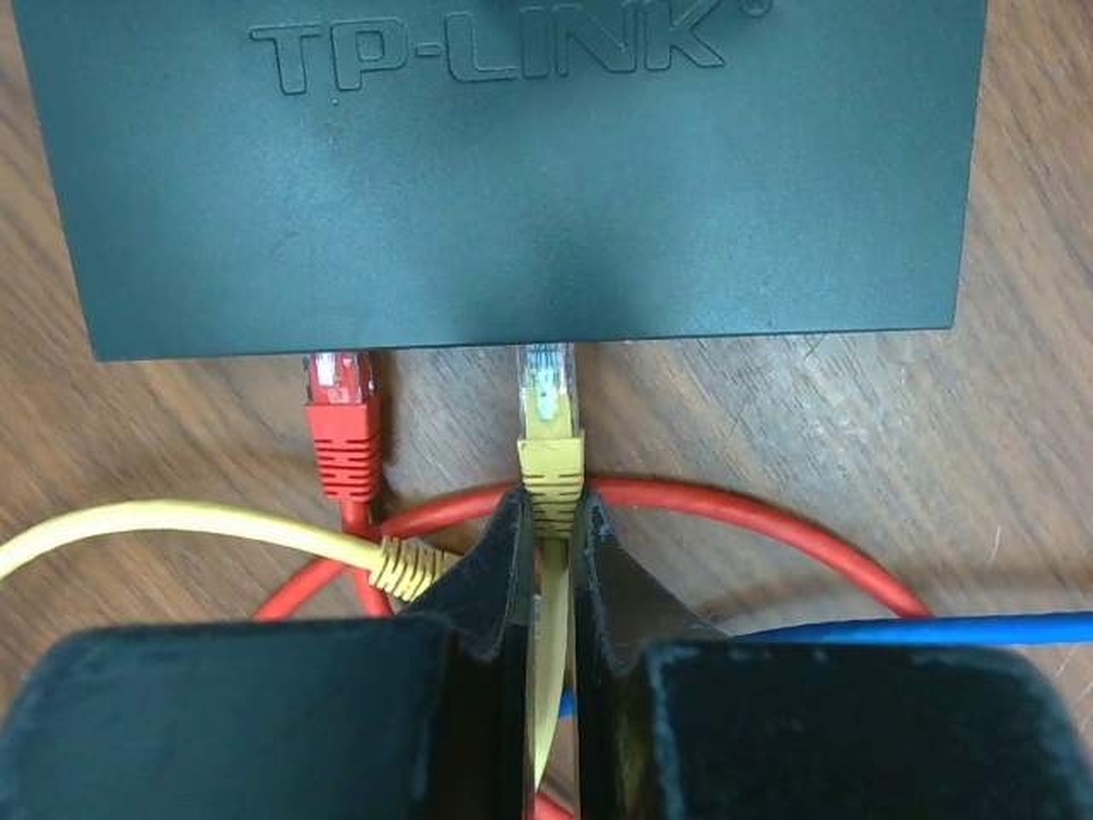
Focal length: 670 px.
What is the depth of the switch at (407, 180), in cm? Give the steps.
True span ≈ 15.5 cm
Endpoints: (53, 180), (967, 180)
Span in pixels = 967 - 53 = 914 px
Depth = focal length × true span / span in pixels = 670 × 15.5 / 914 = 11.4 cm
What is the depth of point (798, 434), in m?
0.148
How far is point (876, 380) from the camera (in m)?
0.144
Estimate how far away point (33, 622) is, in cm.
17.3
